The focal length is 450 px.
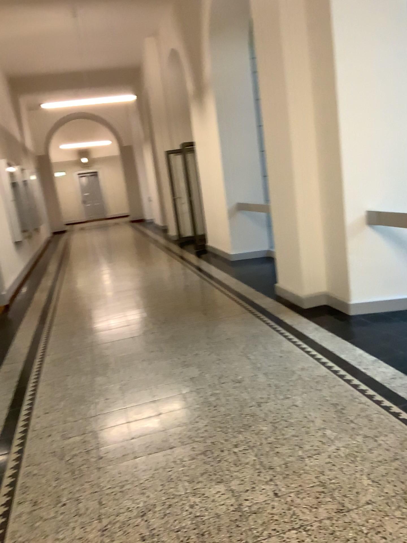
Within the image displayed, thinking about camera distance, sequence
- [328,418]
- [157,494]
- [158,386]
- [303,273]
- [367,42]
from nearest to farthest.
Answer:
1. [157,494]
2. [328,418]
3. [158,386]
4. [367,42]
5. [303,273]

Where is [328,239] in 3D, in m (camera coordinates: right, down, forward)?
(1.21, -0.29, 4.42)

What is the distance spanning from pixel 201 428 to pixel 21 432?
1.19 m

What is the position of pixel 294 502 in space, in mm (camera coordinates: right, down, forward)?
(395, 1018, 1989)

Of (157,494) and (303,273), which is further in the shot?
(303,273)

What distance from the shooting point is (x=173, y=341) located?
417cm

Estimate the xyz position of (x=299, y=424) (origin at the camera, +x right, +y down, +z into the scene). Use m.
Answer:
(0.54, 0.87, 2.58)

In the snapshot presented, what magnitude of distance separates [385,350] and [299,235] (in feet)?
5.17

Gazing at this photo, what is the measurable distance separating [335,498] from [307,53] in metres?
3.73

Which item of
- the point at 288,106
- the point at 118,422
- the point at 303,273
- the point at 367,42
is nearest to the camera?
the point at 118,422

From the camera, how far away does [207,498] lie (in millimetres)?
2088

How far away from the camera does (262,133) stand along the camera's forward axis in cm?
491

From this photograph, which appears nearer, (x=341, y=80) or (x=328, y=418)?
(x=328, y=418)

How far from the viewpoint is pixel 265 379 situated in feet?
10.5

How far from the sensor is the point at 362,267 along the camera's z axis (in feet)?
13.6

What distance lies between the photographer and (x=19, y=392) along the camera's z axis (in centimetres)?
350

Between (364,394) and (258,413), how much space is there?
26.2 inches

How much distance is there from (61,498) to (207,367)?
5.01ft

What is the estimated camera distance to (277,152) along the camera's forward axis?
182 inches

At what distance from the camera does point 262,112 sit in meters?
4.77

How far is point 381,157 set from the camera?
13.0ft

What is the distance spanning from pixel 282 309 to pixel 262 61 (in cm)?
250

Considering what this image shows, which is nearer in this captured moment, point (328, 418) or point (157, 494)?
point (157, 494)
